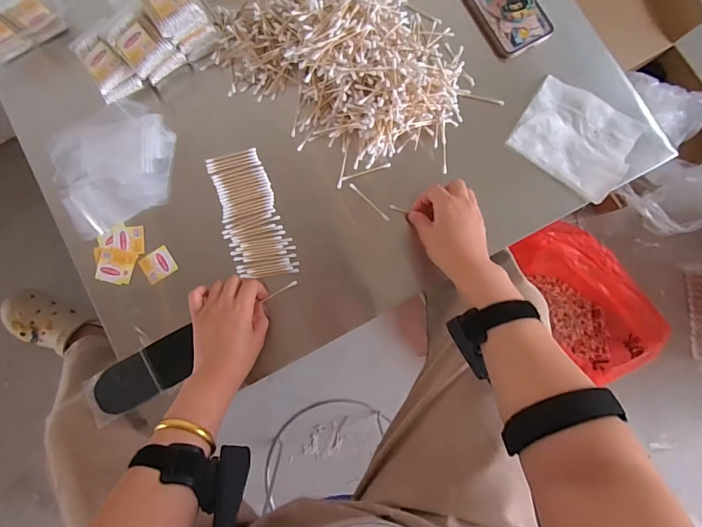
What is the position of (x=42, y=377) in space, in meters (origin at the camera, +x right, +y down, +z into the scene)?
(-0.872, 0.320, 1.097)

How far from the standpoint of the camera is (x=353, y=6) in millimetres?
483

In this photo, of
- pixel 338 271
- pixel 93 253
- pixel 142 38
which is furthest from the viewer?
pixel 338 271

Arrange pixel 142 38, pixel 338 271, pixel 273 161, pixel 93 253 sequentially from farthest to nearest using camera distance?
pixel 338 271 → pixel 273 161 → pixel 93 253 → pixel 142 38

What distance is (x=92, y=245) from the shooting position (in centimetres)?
53.0

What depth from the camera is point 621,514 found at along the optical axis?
285 mm

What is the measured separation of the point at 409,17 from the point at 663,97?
61.7cm

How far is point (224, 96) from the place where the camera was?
0.544 m

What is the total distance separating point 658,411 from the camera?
99.3 cm

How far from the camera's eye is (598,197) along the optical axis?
0.557 meters

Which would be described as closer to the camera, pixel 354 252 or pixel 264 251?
pixel 264 251

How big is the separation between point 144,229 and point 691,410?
117.2 cm

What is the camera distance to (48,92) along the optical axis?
592 millimetres

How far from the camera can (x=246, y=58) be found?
1.767ft

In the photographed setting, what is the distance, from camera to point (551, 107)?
559mm

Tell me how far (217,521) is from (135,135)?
0.463 m

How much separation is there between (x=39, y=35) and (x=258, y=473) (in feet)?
3.050

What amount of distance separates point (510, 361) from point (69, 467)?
52.6 cm

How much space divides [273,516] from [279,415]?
0.496 m

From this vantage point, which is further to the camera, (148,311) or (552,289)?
(552,289)

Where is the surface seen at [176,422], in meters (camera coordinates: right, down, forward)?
(-0.174, 0.156, 0.401)

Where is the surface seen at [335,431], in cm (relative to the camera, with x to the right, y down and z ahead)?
(-4.2, 38.8, 98.0)
